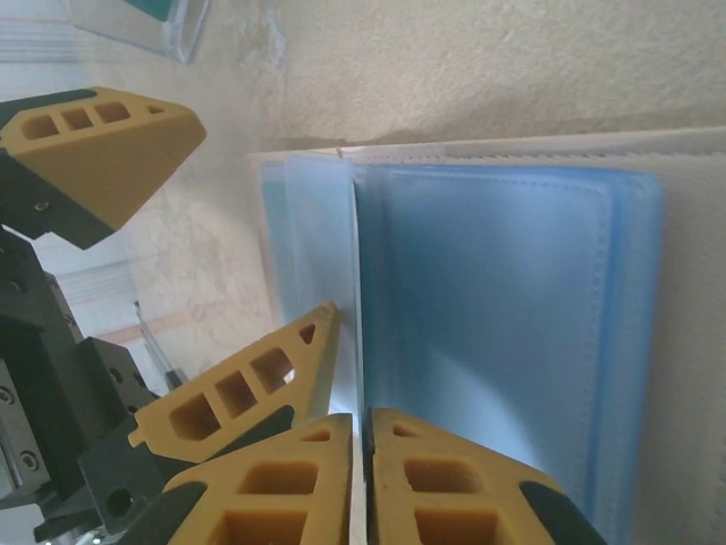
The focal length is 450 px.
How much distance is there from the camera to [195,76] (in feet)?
0.719

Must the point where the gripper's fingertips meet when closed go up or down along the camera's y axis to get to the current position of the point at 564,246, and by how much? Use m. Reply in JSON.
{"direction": "up", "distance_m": 0.038}

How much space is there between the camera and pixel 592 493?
0.086 m

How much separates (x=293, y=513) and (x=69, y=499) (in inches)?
3.90

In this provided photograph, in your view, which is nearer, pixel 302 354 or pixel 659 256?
pixel 659 256

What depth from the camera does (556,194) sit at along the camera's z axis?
7.7 centimetres

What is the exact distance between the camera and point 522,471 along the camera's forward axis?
0.218ft

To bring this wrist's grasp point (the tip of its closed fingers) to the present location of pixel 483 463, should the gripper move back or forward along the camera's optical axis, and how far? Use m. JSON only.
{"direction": "back", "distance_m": 0.025}

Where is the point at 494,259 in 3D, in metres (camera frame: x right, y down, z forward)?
(0.028, -0.002, 0.092)

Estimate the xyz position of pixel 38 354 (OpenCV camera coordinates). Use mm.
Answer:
(-101, 27, 138)

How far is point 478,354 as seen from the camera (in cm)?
10.2

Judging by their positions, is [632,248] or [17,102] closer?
[632,248]

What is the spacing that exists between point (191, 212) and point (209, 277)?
4.4 centimetres

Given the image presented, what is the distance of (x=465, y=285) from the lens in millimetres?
101

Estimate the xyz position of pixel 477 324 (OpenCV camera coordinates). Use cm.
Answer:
(2.6, 1.2, 10.0)

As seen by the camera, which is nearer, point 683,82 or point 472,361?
point 683,82

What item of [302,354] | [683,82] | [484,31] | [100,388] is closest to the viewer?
[683,82]

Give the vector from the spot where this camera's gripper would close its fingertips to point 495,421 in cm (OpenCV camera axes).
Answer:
(3.0, 0.1, 0.9)

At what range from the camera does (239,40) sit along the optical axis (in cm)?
17.0

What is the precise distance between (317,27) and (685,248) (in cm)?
11.0

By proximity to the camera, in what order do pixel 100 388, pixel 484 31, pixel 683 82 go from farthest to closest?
pixel 100 388 > pixel 484 31 > pixel 683 82

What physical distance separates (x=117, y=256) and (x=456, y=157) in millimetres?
709

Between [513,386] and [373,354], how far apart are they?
5.1cm

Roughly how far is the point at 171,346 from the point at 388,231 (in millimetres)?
460

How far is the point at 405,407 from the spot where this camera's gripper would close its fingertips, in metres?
0.042

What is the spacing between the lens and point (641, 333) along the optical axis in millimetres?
72

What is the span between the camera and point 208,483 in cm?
6.3
